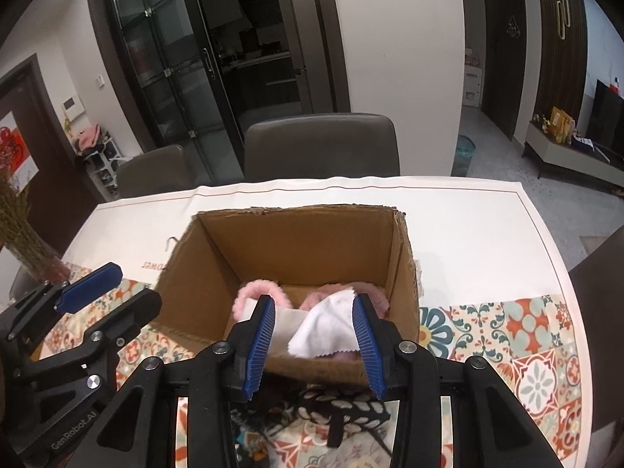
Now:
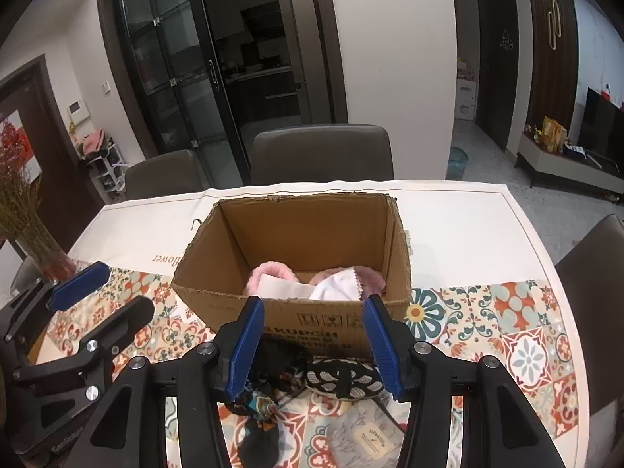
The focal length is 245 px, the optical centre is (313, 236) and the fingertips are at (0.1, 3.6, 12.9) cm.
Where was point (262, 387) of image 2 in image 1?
[251, 417]
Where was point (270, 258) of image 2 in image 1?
[259, 275]
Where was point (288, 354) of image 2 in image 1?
[278, 389]
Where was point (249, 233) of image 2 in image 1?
[235, 248]
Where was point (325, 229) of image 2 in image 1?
[320, 244]
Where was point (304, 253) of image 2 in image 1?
[298, 267]
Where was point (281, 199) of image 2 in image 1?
[266, 212]
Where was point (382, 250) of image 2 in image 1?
[386, 268]
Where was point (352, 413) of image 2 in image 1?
[347, 446]
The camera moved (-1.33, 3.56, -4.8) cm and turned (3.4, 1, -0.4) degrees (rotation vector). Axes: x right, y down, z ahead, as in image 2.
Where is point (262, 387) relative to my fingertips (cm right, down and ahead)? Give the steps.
In image 1: (251, 417)
Lens distortion: too large to triangulate
Depth: about 24.1 cm
Right of the camera: about -5.9 cm
Down from the camera: about 17.4 cm
From the fingertips = (right, down, depth) - fingertips = (-5.9, 17.4, 24.1) - (0.1, 3.6, 12.9) = (-6.0, 13.8, 11.2) cm
Would closing now pinch that exact spot? no
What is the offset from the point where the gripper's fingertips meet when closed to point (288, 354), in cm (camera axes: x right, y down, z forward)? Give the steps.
In image 1: (278, 389)
Lens distortion: too large to triangulate
Depth: about 24.3 cm
Right of the camera: about -2.7 cm
Down from the camera: about 12.7 cm
From the fingertips = (right, down, depth) - fingertips = (-2.7, 12.7, 24.3) - (0.1, 3.6, 12.9) = (-2.8, 9.1, 11.4) cm
Would closing now pinch that exact spot? no
